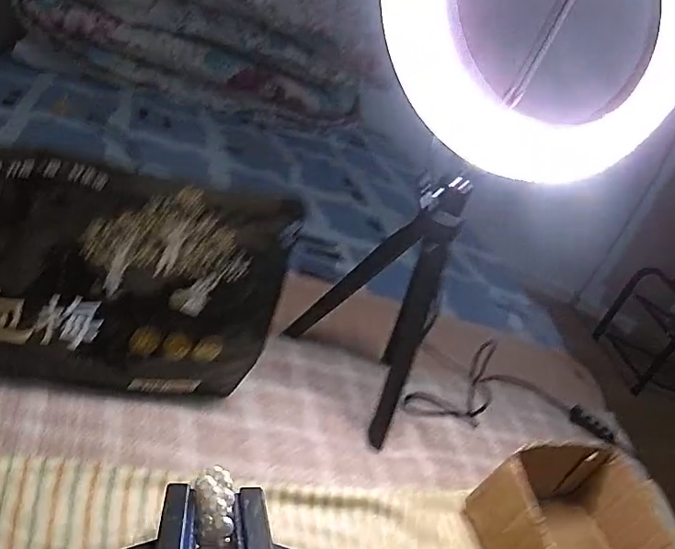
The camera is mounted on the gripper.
The point at [44, 103] has a depth from the camera of 77 cm.
The point at [473, 295] sits 83 cm from the camera.
The estimated depth of the point at [116, 441] from the camera is 30 cm.
The point at [654, 340] has a depth from the camera of 241 cm.
Along the camera's viewing axis, the point at [74, 416] is 30 cm out.
